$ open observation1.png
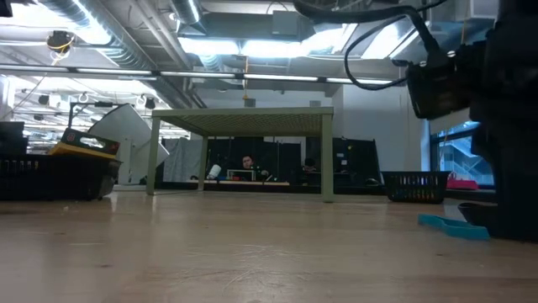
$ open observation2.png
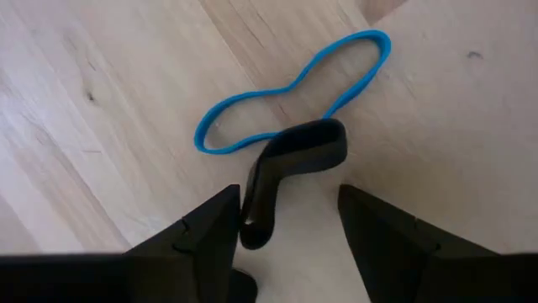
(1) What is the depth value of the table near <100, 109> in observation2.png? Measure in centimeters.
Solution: 11.8 cm
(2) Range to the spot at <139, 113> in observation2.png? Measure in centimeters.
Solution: 11.5 cm
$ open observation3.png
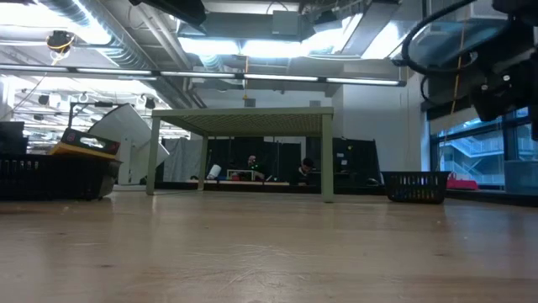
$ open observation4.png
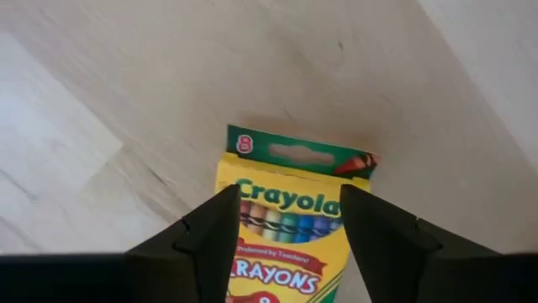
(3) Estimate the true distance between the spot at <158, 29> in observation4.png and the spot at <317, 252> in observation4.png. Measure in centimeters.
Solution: 12.4 cm
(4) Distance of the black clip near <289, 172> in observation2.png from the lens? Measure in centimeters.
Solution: 9.3 cm
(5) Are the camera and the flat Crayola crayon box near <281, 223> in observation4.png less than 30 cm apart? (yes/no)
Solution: Yes
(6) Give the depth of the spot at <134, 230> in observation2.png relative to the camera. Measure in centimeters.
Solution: 12.6 cm
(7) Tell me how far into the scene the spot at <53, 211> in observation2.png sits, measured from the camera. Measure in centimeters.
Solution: 13.2 cm
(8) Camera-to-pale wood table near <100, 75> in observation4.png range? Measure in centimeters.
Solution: 12.8 cm
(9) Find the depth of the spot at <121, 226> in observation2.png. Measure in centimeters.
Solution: 12.7 cm
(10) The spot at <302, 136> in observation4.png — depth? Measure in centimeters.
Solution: 12.8 cm
